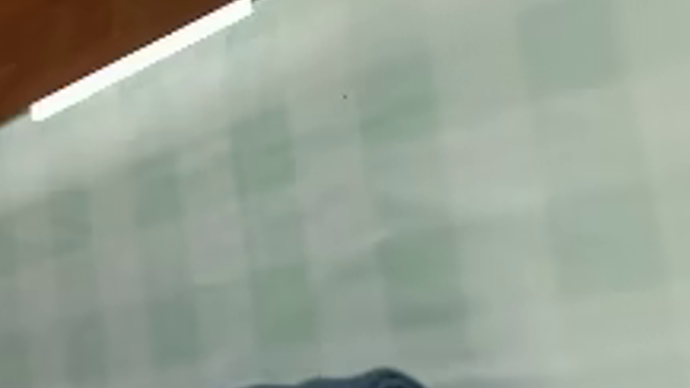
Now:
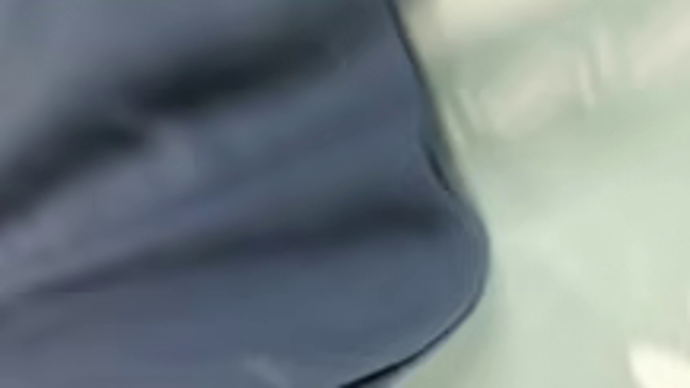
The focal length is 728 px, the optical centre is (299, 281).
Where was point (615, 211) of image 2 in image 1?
out of view
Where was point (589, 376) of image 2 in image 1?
out of view
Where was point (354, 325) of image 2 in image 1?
out of view
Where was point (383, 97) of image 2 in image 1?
out of view
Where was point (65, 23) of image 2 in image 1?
out of view
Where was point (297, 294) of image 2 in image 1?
out of view
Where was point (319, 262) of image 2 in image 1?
out of view
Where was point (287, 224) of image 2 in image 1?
out of view
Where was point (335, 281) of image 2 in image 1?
out of view
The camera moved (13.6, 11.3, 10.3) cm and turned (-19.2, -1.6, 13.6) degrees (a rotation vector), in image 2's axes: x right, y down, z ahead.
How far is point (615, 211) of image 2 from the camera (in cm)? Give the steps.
In image 1: out of view, so can't triangulate
Depth by eye ≈ 19.4 cm
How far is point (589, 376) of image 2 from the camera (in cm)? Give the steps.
In image 1: out of view, so can't triangulate
Depth by eye ≈ 21.8 cm
